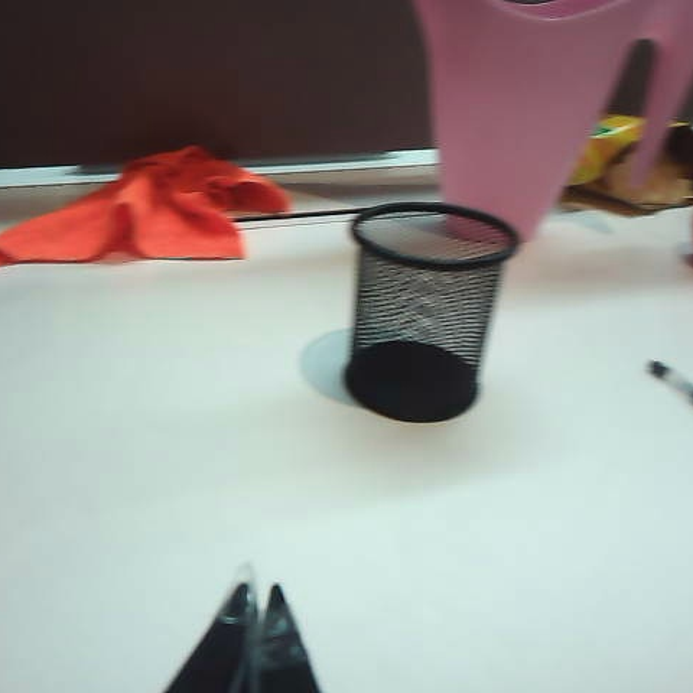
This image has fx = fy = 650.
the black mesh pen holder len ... 124 mm.
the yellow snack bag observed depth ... 662 mm.
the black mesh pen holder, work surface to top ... 96 mm.
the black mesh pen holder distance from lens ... 316 mm.
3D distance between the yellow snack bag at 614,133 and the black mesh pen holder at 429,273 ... 459 mm.
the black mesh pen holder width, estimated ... 70 mm.
